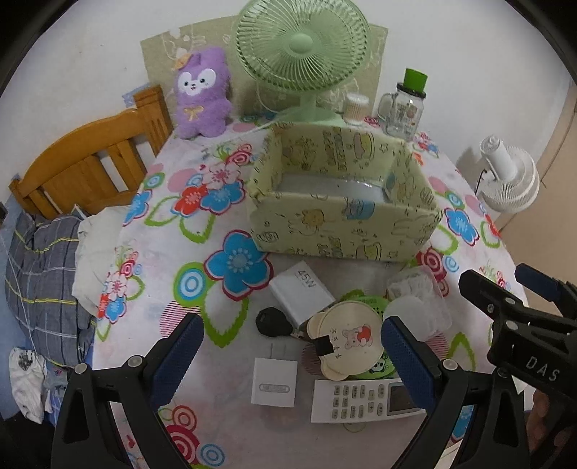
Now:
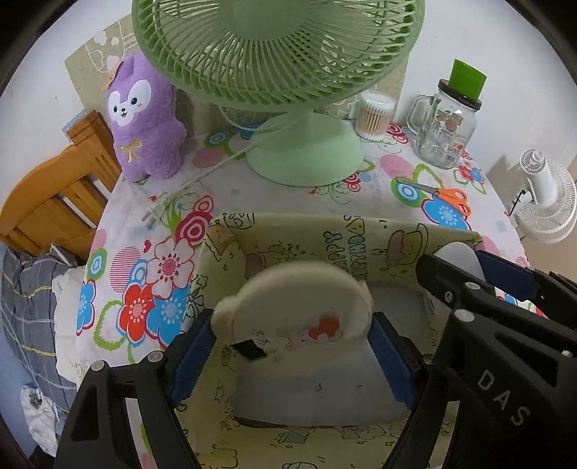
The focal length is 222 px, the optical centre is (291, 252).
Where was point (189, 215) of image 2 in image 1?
[235, 152]
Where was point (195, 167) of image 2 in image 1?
[235, 131]
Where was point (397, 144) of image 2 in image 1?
[372, 127]
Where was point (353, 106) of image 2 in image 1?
[341, 104]
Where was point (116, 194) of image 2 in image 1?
[169, 145]
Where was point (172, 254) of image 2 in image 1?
[223, 169]
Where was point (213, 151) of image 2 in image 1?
[247, 124]
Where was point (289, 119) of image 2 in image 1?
[301, 105]
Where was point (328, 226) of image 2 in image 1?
[324, 129]
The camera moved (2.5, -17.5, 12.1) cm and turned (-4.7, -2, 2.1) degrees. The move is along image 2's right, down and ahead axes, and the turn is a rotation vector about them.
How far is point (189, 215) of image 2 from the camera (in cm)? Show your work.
In image 1: (235, 152)
Lens distortion: too large to triangulate
Depth ≈ 25.9 cm
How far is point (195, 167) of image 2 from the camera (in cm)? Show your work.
In image 1: (235, 131)
Lens distortion: too large to triangulate
Depth ≈ 30.2 cm
